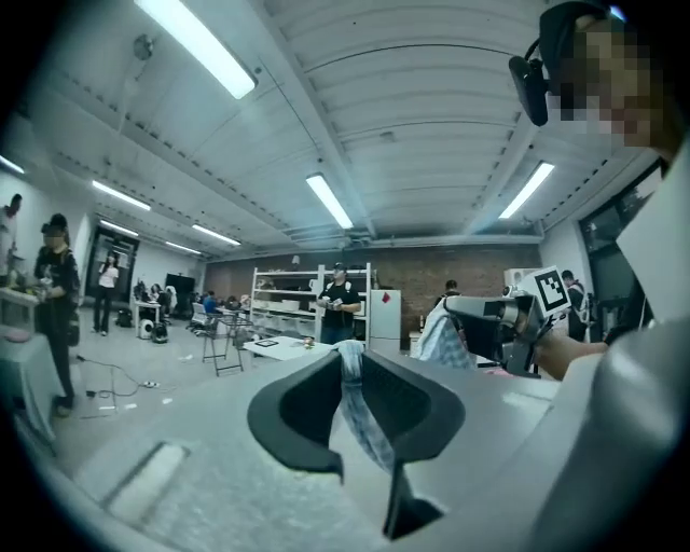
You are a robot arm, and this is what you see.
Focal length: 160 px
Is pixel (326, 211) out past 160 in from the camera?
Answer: no
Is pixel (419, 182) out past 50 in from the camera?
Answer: yes
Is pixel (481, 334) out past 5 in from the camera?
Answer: yes
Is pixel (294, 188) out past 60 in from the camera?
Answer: yes
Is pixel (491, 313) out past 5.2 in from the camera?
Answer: yes
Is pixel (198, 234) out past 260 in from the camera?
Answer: no
